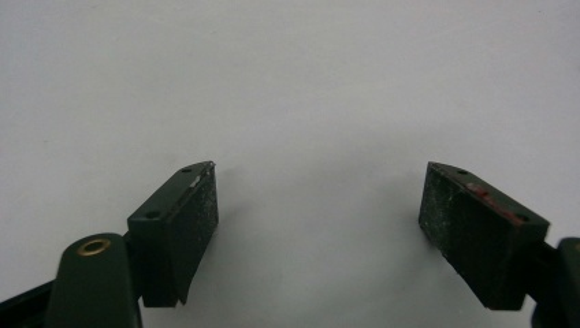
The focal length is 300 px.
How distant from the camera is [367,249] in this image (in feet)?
0.345

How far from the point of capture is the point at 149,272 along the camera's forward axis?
6.5 cm

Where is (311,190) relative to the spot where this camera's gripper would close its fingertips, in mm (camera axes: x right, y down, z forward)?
(-1, 3, 4)

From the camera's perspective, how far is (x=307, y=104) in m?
0.138

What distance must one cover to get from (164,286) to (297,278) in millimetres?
48

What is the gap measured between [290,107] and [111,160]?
0.083 m

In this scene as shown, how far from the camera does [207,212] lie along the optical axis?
3.47 inches

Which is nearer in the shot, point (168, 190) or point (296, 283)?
point (168, 190)

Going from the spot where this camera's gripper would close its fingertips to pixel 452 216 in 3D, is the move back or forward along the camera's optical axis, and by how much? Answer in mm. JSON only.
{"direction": "back", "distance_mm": 37}

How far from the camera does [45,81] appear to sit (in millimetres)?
155

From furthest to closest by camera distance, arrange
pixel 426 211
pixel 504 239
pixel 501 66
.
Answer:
pixel 501 66 → pixel 426 211 → pixel 504 239

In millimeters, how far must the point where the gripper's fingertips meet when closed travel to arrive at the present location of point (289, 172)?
13

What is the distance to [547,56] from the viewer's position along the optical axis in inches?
5.74

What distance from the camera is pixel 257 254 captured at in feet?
0.349

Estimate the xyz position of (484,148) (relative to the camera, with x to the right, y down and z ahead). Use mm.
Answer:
(81, -7, 122)

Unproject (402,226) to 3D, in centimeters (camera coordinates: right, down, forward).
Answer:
(4.1, 2.3, 10.9)

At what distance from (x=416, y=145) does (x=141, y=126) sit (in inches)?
4.86

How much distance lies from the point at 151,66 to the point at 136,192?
73 millimetres

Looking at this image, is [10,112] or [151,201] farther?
[10,112]

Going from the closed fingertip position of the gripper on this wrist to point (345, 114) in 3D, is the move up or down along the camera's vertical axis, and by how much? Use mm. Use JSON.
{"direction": "up", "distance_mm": 30}

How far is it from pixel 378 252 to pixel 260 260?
42 mm

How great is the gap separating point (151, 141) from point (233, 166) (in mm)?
41

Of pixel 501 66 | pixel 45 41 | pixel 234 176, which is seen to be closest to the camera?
pixel 234 176

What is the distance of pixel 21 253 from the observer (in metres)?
0.112

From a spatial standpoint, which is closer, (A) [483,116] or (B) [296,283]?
(B) [296,283]

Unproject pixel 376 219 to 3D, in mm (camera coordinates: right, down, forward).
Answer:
(32, 20, 110)

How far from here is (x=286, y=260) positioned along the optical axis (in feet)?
0.344
